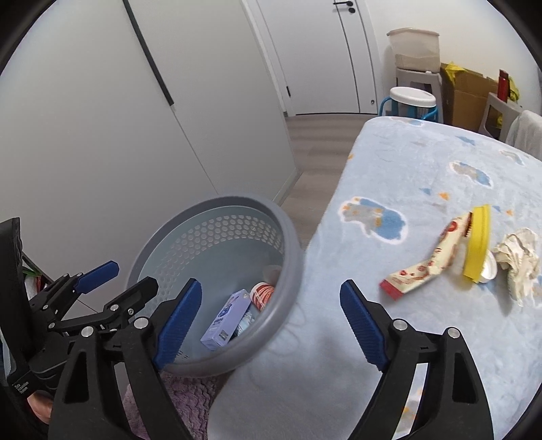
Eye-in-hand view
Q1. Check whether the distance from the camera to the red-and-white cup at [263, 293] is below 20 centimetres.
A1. no

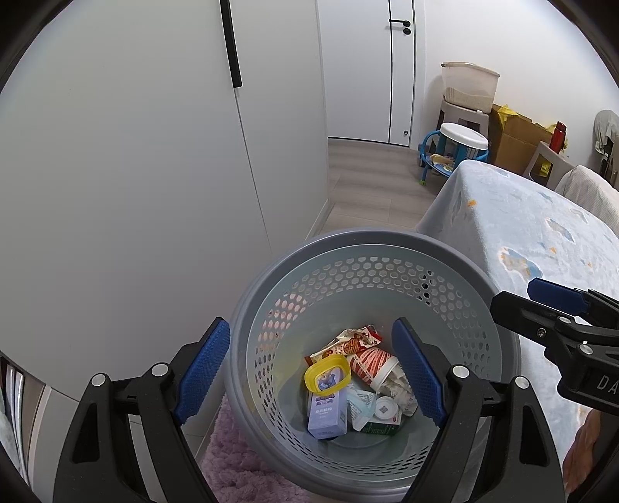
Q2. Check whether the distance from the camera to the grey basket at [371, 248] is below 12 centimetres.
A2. no

